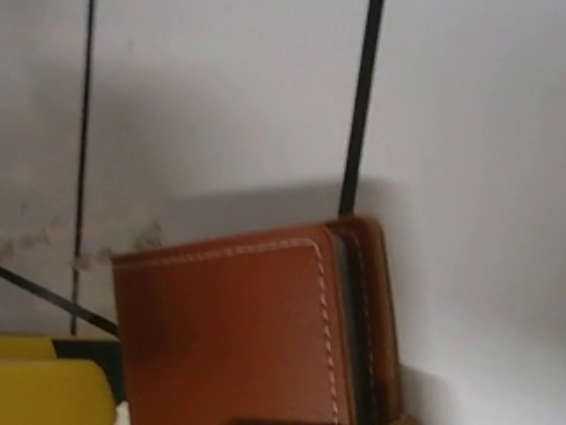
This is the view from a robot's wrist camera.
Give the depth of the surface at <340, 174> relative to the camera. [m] 0.148 meters.
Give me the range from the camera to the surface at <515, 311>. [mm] 123 millimeters.
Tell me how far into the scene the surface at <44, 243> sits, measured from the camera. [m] 0.229 meters.
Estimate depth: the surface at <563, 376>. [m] 0.117 meters.
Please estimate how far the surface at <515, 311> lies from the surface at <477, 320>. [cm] 0.8 centimeters.
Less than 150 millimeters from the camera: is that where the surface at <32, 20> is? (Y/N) N.
